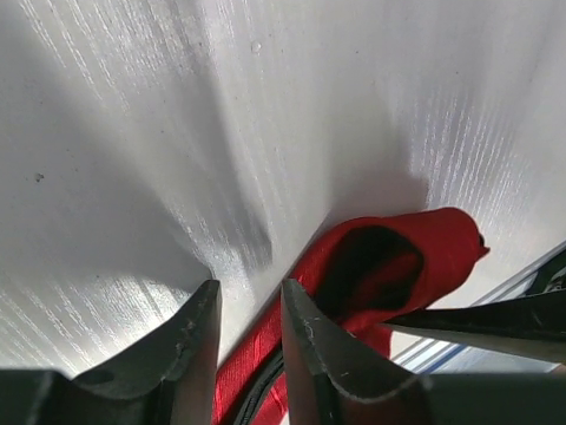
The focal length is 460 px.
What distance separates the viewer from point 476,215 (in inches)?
9.20

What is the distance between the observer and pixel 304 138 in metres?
0.131

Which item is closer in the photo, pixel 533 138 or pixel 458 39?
pixel 458 39

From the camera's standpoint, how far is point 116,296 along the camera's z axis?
12.7 cm

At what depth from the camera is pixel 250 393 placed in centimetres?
19.4

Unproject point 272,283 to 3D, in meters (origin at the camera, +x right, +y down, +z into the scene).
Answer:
(-0.004, 0.026, 0.168)

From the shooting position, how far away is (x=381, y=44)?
12.6cm

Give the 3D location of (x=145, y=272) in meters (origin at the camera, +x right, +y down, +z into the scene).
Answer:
(-0.039, 0.017, 0.128)

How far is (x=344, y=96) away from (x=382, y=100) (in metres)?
0.016

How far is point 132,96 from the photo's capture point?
9.5 centimetres

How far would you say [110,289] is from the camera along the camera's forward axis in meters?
0.124

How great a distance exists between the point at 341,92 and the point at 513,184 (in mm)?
145

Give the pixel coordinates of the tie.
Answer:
(392,265)

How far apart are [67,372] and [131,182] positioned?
70mm

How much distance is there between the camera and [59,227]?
0.103 meters

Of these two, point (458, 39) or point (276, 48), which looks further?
point (458, 39)

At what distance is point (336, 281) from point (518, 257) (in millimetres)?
194

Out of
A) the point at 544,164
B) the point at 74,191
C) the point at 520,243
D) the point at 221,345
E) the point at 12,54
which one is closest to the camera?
the point at 12,54
